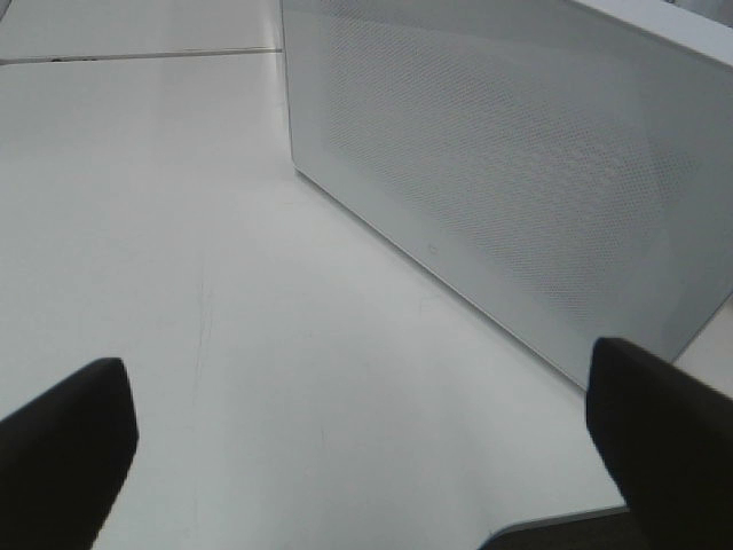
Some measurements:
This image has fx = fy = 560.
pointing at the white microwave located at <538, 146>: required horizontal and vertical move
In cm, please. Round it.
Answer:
10 cm right and 1 cm up
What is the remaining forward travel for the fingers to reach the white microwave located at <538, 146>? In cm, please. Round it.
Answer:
roughly 22 cm
